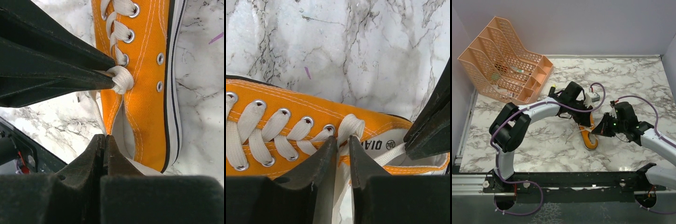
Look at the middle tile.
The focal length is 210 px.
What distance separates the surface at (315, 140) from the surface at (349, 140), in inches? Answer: Estimated: 1 in.
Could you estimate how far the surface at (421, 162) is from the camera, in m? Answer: Estimated at 0.19 m.
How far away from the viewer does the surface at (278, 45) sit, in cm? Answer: Close to 19 cm.
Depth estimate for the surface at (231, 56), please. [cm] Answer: Depth: 17 cm.
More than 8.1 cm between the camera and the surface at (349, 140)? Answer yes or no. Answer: yes
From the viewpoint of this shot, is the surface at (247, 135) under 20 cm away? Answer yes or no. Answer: yes
